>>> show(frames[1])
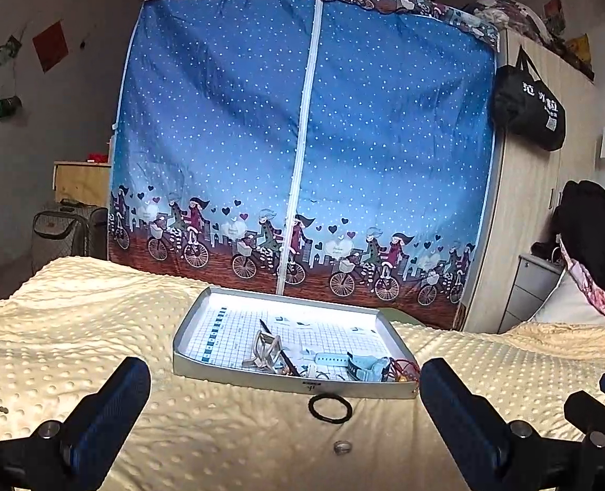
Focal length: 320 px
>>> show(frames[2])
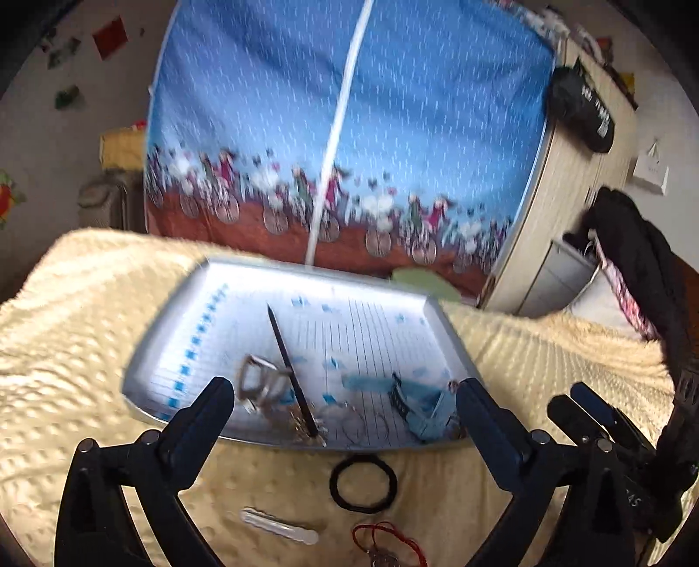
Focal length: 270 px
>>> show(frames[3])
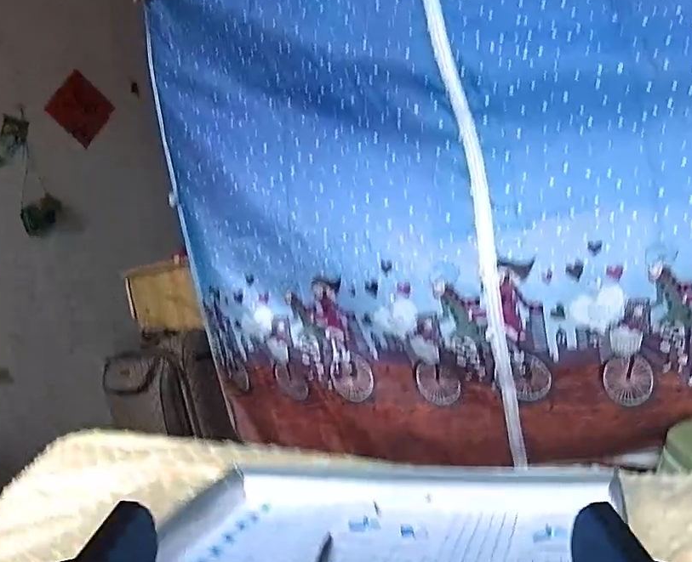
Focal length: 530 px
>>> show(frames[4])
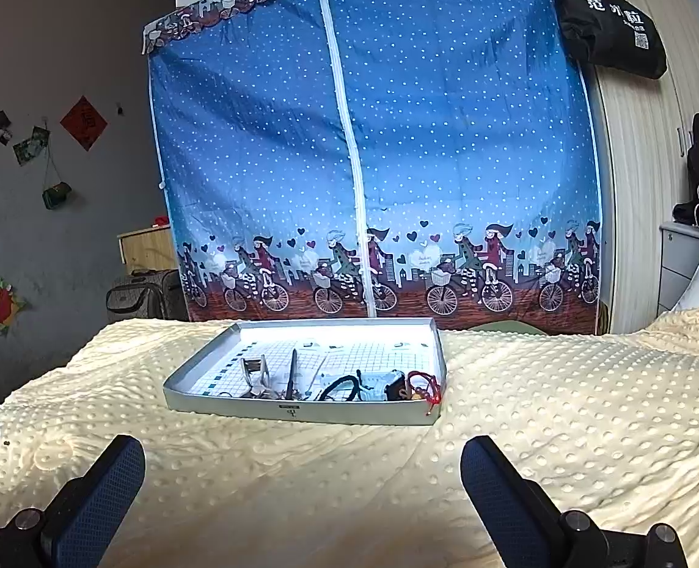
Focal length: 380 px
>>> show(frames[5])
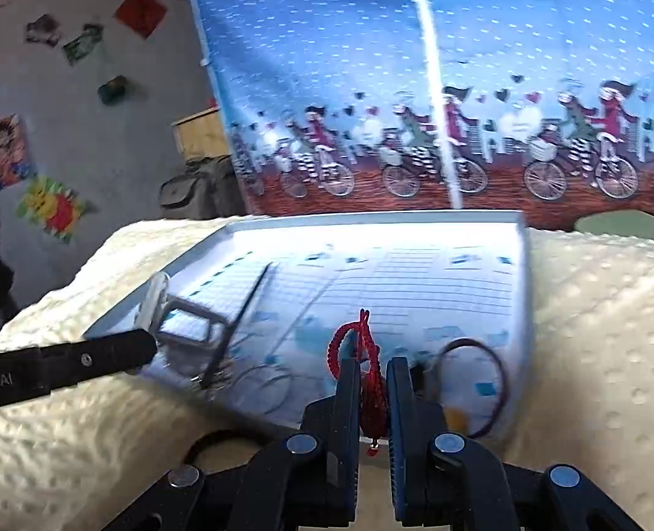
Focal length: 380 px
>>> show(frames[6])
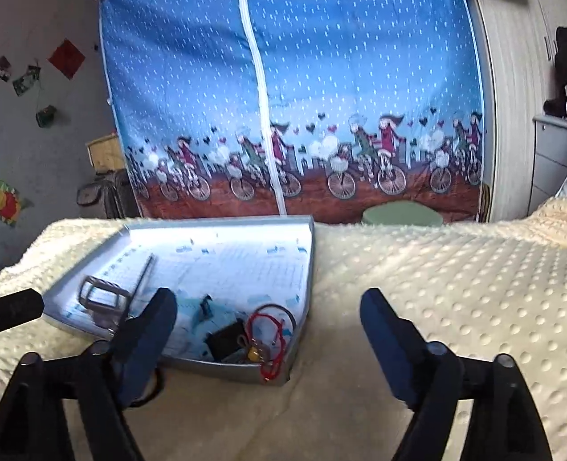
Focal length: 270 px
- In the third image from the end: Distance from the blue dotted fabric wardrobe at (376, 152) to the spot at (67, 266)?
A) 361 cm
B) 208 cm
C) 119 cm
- B
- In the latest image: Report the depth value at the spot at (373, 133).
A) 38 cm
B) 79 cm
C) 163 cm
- B
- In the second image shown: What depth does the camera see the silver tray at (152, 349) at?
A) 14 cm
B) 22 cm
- B
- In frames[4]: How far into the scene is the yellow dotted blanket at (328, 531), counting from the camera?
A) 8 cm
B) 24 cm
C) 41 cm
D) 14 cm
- B
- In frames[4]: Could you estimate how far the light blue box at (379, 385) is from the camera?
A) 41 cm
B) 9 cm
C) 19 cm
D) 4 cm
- A
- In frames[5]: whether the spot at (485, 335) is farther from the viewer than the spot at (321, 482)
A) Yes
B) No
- A
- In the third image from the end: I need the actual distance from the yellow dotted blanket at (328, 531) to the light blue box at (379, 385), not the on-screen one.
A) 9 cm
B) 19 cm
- B
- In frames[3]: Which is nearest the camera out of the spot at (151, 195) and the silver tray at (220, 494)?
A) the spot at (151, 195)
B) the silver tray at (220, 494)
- B
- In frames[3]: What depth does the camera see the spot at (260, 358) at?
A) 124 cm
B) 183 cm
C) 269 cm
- A
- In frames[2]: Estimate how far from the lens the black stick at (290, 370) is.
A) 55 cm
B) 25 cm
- B
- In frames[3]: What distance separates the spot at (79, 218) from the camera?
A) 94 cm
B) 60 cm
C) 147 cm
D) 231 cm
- D
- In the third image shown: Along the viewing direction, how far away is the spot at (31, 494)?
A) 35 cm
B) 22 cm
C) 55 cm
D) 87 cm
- C
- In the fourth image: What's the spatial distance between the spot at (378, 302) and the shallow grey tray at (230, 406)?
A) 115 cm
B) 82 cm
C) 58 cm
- B
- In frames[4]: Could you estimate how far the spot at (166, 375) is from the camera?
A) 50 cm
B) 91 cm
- A
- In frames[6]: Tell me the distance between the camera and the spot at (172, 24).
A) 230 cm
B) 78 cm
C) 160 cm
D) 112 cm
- B
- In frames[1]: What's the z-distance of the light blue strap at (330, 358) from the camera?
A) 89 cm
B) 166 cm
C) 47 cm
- C
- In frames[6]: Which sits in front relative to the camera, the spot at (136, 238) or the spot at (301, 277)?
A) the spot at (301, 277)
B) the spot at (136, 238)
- A
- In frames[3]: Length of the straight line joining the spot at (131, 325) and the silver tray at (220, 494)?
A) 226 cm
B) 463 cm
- A
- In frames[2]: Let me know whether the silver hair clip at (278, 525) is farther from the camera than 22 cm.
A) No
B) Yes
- A
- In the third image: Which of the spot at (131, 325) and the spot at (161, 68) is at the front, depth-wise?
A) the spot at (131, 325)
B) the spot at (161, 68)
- B
